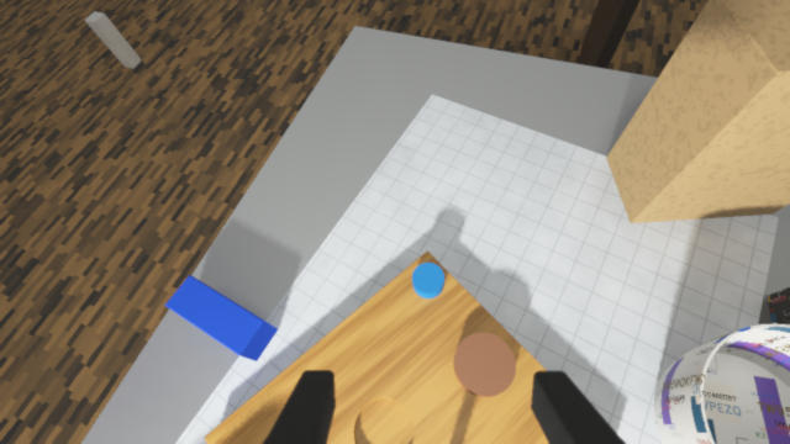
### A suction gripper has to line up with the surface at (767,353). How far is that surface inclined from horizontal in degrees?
82 deg

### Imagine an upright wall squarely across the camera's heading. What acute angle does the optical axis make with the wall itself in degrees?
29 deg

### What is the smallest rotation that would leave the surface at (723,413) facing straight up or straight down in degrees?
0 deg

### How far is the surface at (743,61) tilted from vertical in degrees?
0 deg

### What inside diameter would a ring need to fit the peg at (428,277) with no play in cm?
2.3 cm

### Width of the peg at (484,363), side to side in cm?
3.8 cm

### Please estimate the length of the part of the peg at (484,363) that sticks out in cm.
1.1 cm

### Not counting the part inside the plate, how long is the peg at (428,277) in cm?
1.2 cm

